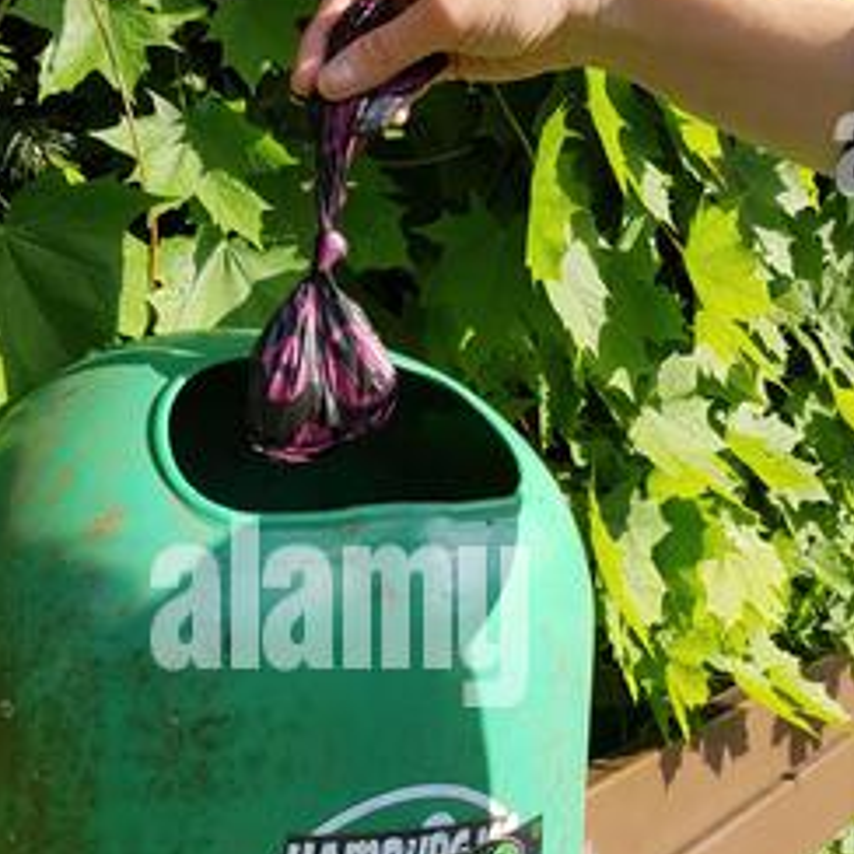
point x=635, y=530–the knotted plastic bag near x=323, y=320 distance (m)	0.65
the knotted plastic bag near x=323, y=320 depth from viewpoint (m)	1.60
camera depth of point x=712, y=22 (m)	1.70
